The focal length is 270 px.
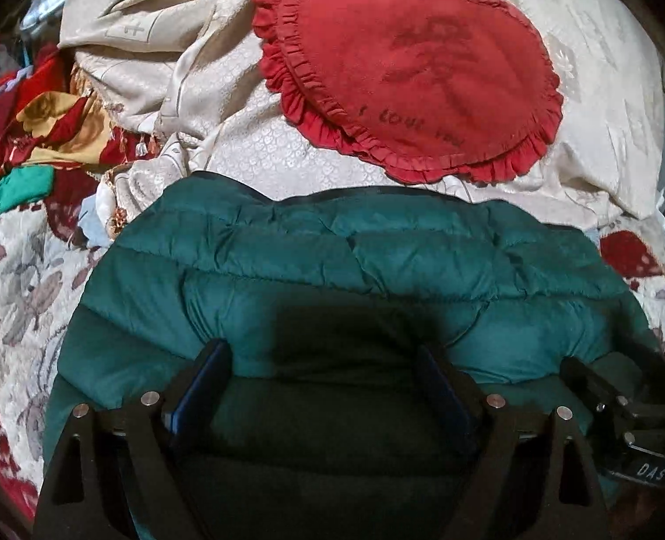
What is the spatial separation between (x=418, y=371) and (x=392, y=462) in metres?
0.041

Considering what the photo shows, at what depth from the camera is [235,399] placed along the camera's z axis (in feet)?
0.289

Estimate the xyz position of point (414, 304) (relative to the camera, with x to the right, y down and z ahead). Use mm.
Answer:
(35, 15, 114)

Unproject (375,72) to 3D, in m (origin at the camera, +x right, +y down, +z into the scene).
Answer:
(0.046, -0.202, 0.222)

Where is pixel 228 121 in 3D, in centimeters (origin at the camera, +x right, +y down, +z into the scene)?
(-12.6, -18.4, 28.1)

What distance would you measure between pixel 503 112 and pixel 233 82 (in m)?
0.349

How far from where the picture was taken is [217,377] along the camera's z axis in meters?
0.088

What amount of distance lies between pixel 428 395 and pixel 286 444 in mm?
54

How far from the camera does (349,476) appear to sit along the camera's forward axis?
0.063 metres

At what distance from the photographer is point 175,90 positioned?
25.2 centimetres

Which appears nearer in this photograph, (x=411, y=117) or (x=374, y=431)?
(x=374, y=431)

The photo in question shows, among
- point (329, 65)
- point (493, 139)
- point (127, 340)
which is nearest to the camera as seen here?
point (127, 340)

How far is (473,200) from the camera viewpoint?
0.285 m

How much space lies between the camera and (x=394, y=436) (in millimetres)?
77

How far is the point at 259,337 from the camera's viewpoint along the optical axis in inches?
4.18

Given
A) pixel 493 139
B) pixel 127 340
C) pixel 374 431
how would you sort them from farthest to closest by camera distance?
pixel 493 139 > pixel 127 340 > pixel 374 431

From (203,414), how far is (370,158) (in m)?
0.294

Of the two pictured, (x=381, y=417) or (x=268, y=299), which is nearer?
(x=381, y=417)

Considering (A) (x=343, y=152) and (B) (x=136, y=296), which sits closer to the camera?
(B) (x=136, y=296)

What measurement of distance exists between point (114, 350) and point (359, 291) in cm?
12.0

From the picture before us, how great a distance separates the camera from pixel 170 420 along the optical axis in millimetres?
58

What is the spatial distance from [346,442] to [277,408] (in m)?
0.028

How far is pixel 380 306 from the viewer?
0.363ft
